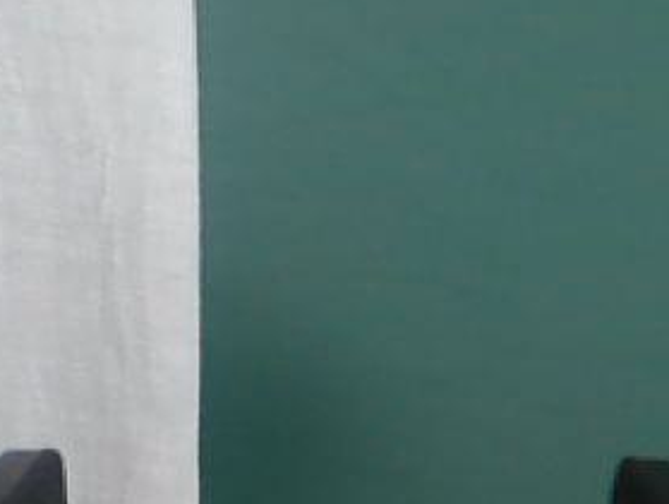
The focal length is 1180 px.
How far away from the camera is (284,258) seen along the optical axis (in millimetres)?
239

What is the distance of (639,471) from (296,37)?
14.7cm

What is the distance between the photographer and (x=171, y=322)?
9.06 inches

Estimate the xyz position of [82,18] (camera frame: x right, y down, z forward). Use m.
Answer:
(-0.047, -0.044, 0.220)

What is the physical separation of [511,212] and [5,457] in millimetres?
150

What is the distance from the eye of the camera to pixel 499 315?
245 millimetres

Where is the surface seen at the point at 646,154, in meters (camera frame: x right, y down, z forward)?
(0.066, -0.021, 0.253)

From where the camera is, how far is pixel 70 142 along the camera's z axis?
0.220 m

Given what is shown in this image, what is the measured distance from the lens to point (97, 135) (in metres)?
0.221

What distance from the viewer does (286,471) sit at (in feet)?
0.776

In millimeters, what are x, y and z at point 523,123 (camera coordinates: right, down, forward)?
(40, -27, 249)

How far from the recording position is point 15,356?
0.218m

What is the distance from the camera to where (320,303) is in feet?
0.785

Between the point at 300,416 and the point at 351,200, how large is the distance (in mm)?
45

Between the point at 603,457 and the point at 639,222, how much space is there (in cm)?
5.0

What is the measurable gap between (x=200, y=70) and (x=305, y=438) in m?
0.077

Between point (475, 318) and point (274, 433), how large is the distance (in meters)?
0.048

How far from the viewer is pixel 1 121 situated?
21.8 centimetres
